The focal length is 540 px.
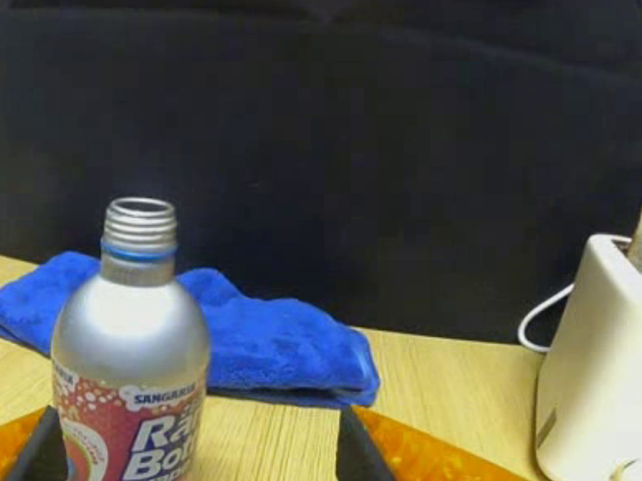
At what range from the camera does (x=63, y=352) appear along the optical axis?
162 mm

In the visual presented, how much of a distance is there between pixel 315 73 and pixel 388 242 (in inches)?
7.15

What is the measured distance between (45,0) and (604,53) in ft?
1.665

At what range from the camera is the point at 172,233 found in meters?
0.174

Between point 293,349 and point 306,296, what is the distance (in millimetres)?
120

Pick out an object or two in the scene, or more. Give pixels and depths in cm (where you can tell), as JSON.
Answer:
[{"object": "silver water bottle", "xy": [131, 379]}, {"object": "blue towel", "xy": [275, 346], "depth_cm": 40.8}]

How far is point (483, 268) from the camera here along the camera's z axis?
1.619ft

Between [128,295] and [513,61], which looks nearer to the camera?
[128,295]

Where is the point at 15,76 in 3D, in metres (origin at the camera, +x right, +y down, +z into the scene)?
(-0.298, -0.184, 0.442)

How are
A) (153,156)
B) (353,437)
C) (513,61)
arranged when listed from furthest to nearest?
(153,156), (513,61), (353,437)

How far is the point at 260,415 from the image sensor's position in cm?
37.3

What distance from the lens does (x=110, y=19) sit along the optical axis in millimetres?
410

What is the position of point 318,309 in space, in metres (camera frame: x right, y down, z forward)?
(-0.001, 0.072, 0.483)

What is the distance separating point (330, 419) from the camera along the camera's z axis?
381mm

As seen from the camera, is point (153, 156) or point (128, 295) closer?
point (128, 295)

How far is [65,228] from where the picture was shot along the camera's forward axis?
50.8 centimetres

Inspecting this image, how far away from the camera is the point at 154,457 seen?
7.06 inches

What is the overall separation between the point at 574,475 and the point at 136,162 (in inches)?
18.29
